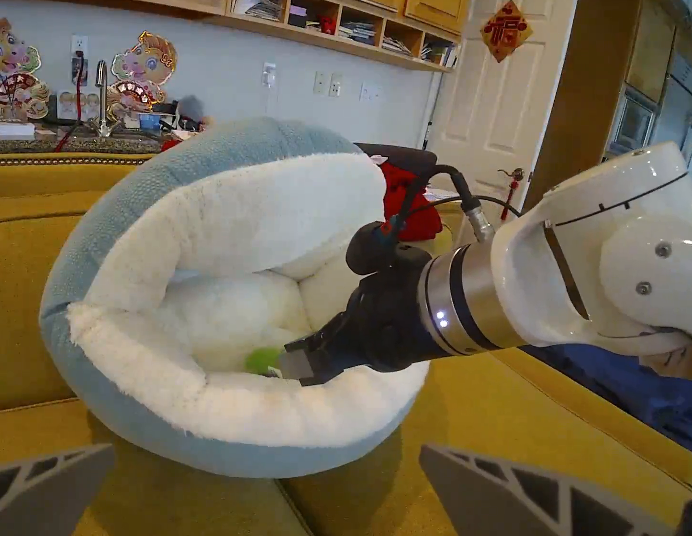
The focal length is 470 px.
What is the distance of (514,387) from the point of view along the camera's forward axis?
0.838 meters

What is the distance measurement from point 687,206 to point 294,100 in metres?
2.353

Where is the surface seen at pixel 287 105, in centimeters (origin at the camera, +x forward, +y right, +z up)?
(238.4, -27.9, 82.9)

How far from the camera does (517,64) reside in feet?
8.589

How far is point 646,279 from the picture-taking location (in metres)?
0.232

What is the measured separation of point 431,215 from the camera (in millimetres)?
1015

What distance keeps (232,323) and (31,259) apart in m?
0.287

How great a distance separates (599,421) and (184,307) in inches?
30.76

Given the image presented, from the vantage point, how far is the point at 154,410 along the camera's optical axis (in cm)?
34.3

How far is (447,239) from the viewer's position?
1.082 m

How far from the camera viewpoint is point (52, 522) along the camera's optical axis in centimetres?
7.9

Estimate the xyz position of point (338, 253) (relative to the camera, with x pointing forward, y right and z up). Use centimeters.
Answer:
(70.3, -0.7, 2.4)

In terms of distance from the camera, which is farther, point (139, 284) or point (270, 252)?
point (270, 252)

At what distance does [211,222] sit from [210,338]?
7.94 inches

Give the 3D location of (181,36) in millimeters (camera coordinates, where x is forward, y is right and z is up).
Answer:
(1949, -685, 1020)

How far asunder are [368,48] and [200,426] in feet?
7.348

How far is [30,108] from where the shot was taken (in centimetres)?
164.4

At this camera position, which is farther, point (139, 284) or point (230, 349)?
point (230, 349)

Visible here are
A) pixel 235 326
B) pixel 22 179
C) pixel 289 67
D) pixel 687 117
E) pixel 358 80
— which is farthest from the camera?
pixel 687 117

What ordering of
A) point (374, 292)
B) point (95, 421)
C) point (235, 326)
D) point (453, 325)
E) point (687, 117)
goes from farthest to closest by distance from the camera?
1. point (687, 117)
2. point (235, 326)
3. point (95, 421)
4. point (374, 292)
5. point (453, 325)

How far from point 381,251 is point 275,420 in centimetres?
17.4

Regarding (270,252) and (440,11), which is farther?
(440,11)

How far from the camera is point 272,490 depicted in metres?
0.496
